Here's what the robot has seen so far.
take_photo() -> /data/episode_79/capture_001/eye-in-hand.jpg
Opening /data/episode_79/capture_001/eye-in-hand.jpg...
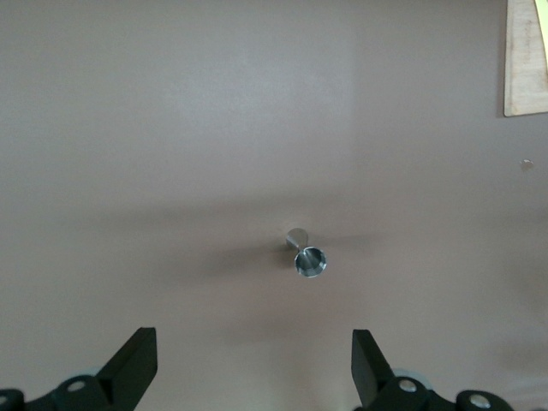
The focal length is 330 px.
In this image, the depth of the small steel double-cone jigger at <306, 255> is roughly 50.7 cm.
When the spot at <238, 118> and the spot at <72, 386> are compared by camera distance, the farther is the spot at <238, 118>.
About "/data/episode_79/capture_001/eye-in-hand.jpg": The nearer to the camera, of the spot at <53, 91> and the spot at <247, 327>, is the spot at <53, 91>.
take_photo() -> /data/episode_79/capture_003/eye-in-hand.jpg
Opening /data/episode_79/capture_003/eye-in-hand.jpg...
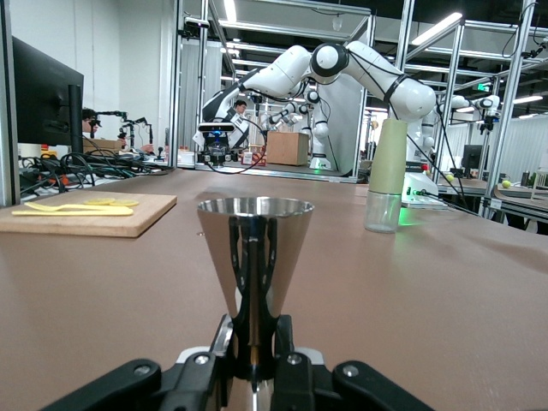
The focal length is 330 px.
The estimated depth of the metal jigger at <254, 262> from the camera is 11.4 cm.
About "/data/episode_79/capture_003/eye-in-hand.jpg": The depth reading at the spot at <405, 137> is 68.2 cm.
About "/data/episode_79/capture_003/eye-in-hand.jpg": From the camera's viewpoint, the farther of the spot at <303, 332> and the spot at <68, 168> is the spot at <68, 168>.
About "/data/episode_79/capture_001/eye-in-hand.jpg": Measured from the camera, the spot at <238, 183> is 56.2 cm away.
